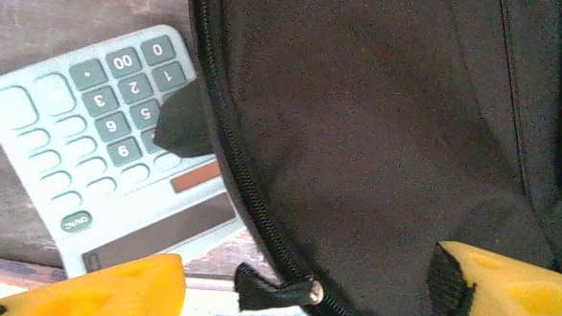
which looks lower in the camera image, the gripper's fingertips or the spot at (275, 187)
the gripper's fingertips
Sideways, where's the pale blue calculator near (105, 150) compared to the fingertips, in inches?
5.0 in left
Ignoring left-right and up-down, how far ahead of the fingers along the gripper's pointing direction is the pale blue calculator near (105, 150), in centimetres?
about 13.2 cm
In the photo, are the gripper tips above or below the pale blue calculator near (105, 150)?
below
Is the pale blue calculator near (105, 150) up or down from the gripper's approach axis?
down
